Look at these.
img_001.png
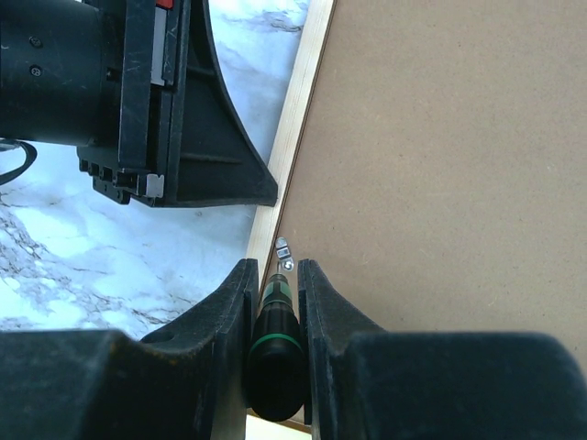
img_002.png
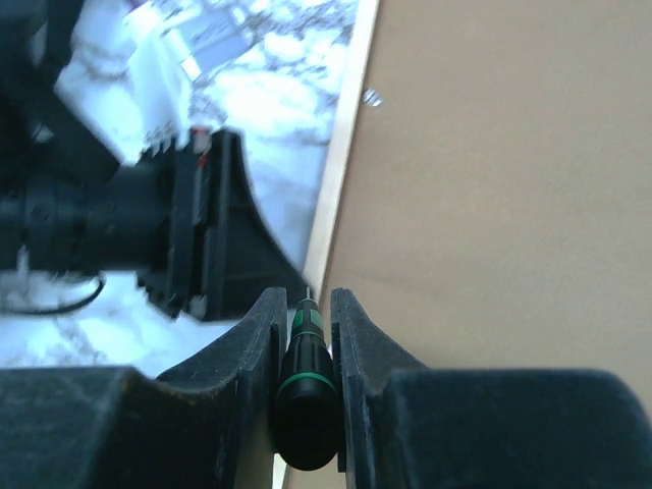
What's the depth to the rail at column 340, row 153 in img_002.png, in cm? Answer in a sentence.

The distance between the lens and the rail at column 340, row 153 in img_002.png is 28.5cm.

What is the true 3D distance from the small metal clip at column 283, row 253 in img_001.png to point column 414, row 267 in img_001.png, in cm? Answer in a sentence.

The vector from the small metal clip at column 283, row 253 in img_001.png to point column 414, row 267 in img_001.png has a length of 8.3cm.

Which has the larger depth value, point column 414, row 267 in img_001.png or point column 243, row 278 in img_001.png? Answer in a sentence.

Given point column 414, row 267 in img_001.png and point column 243, row 278 in img_001.png, the farther one from the lens is point column 414, row 267 in img_001.png.

